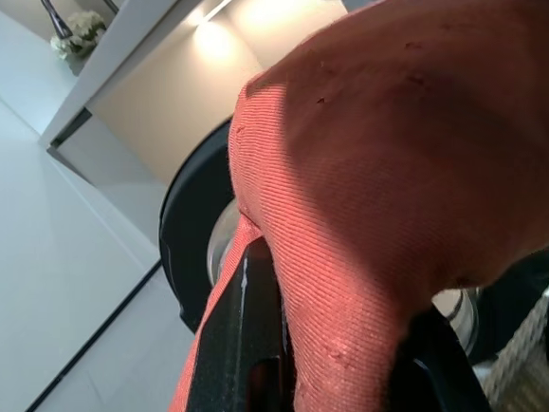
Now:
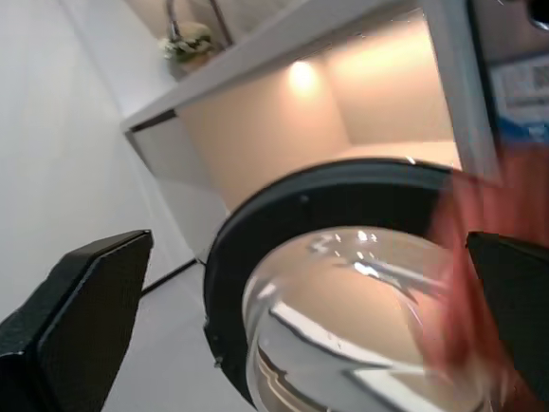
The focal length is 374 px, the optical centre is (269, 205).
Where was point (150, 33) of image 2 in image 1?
[38, 37]
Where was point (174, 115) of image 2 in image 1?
[90, 114]
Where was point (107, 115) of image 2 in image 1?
[21, 137]
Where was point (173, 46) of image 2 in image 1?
[65, 43]
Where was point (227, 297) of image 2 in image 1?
[190, 277]
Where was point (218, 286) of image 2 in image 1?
[177, 269]
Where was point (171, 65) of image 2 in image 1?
[70, 64]
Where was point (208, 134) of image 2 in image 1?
[130, 124]
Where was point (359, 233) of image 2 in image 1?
hidden
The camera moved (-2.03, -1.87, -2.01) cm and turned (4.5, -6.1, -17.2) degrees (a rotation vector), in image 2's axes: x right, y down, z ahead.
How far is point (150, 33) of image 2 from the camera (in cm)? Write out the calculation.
Same point in image 1: (38, 37)
Lens distortion: small
With the camera's turn undone = (38, 37) rotated by (-4.5, 6.1, 17.2) degrees = (146, 29)
Parallax in x = 146 − 150 = -4 px, too small to triangulate
Estimated depth ≈ 159.9 cm
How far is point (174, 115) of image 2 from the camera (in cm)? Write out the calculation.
Same point in image 1: (90, 114)
Lens distortion: small
With the camera's turn undone = (90, 114) rotated by (-4.5, 6.1, 17.2) degrees = (167, 107)
Parallax in y = 107 − 115 = -8 px, too small to triangulate
Estimated depth ≈ 103.3 cm
